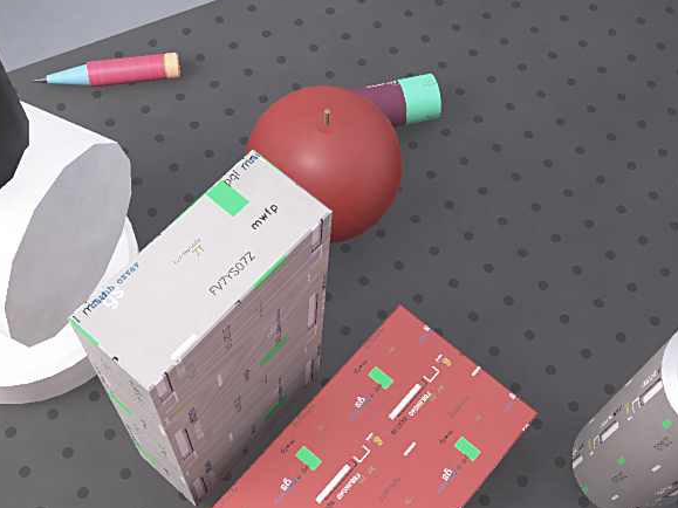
Who's closer to the camera, the marker @ 118,71 or the spot at 275,335? Answer: the spot at 275,335
What distance separates the box @ 214,324 from the camera? Answer: 31.2 cm
Please report the distance between the lens and the spot at 19,230. Answer: 36.1 cm
